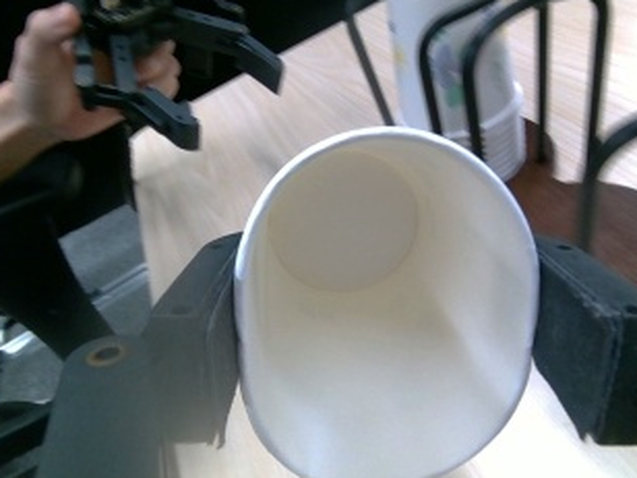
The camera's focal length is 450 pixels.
<question>Which is further into the scene, the squashed cup at (383, 307) or the spot at pixel (464, 348)?</question>
<answer>the squashed cup at (383, 307)</answer>
<question>Not the pixel distance, the real one: how far is the squashed cup at (383, 307) from the spot at pixel (92, 228)?</question>
<answer>roughly 1807 mm</answer>
<question>Nearer to camera: the spot at pixel (92, 228), or the spot at pixel (600, 371)?</question>
<answer>the spot at pixel (600, 371)</answer>
<question>Please compute the straight-line distance between the spot at pixel (143, 9) and the spot at pixel (5, 305).</question>
<answer>roughly 334 mm</answer>
<question>Work out how far the spot at pixel (5, 305) is from the camera's viewpoint.</question>
<answer>roughly 458 mm</answer>
<question>Guess how far the spot at pixel (143, 9) is from the lens.</question>
<answer>roughly 289 mm</answer>
<question>Which is closest to the camera between the spot at pixel (569, 299) and the spot at pixel (269, 460)?</question>
<answer>the spot at pixel (569, 299)</answer>
